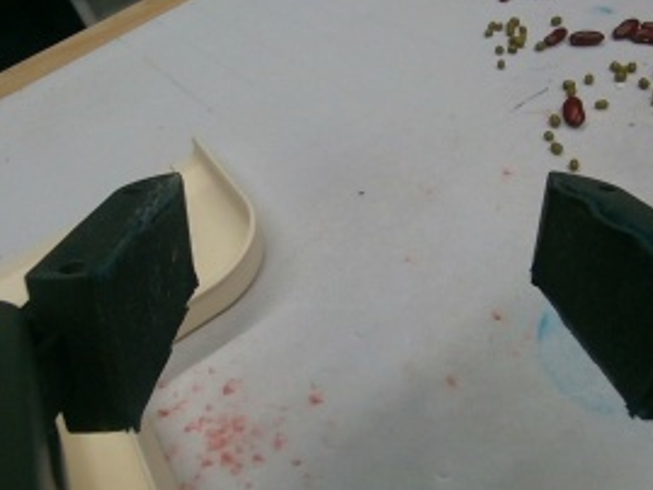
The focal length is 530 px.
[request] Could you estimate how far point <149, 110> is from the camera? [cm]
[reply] 32.1 centimeters
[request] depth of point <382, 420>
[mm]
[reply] 168 millimeters
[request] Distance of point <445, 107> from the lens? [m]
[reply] 0.261 meters
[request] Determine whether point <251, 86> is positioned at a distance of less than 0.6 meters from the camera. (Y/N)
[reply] Y
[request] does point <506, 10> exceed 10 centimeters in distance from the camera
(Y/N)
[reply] Y
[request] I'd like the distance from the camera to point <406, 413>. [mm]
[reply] 168 millimeters
